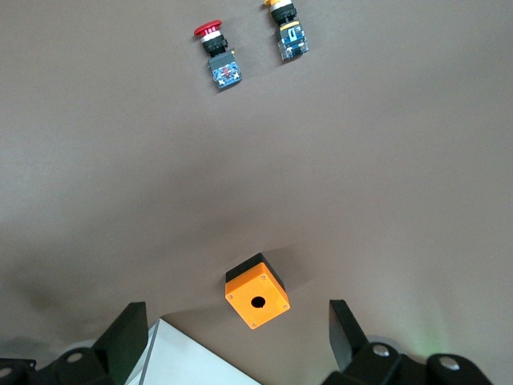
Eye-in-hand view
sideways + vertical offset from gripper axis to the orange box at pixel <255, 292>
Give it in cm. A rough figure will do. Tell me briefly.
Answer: Move 1 cm to the right and 12 cm down.
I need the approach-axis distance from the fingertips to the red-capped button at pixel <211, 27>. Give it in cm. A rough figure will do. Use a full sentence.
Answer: The forward distance from the fingertips along the approach axis to the red-capped button at pixel <211, 27> is 24 cm.
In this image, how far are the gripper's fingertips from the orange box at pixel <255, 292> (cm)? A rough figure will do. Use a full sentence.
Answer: Measured at the fingertips, my distance to the orange box at pixel <255, 292> is 31 cm.
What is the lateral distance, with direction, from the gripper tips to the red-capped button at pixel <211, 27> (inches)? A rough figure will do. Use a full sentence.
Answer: I need to move sideways to line up with the red-capped button at pixel <211, 27>, and the move is 2 in to the left.
